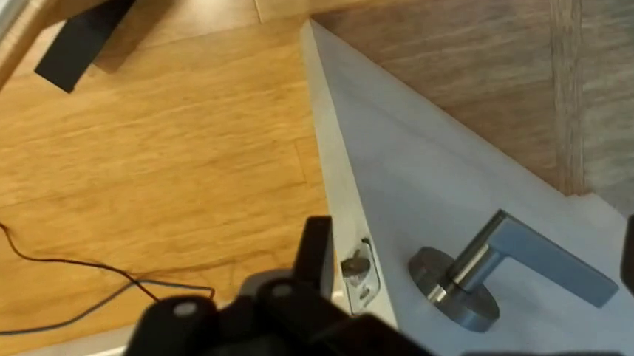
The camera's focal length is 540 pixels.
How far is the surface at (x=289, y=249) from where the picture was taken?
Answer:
4.7 feet
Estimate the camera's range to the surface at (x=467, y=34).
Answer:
4.0 feet
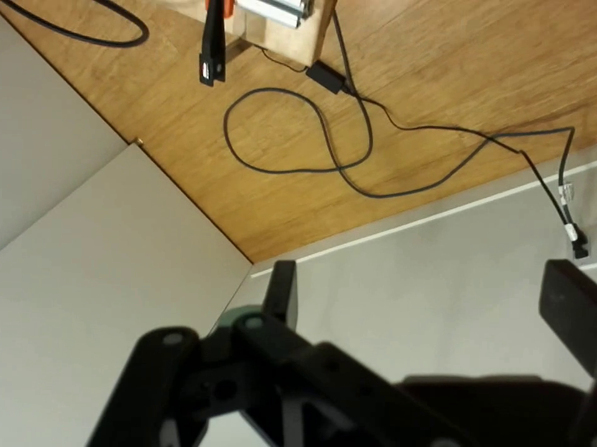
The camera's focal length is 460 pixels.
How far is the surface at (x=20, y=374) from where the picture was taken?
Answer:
4.7 feet
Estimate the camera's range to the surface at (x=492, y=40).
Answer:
3.6 feet
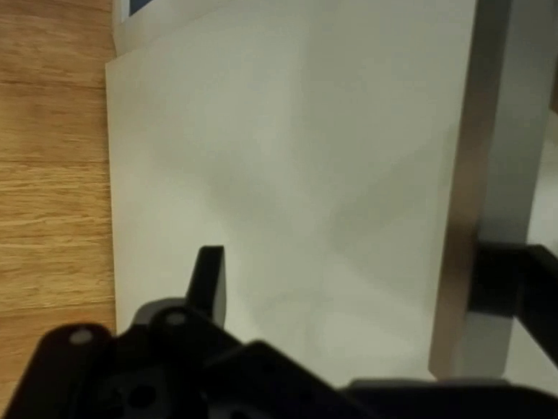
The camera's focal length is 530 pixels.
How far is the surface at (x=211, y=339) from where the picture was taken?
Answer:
0.3 feet
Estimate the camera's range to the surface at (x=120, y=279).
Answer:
3.3 feet
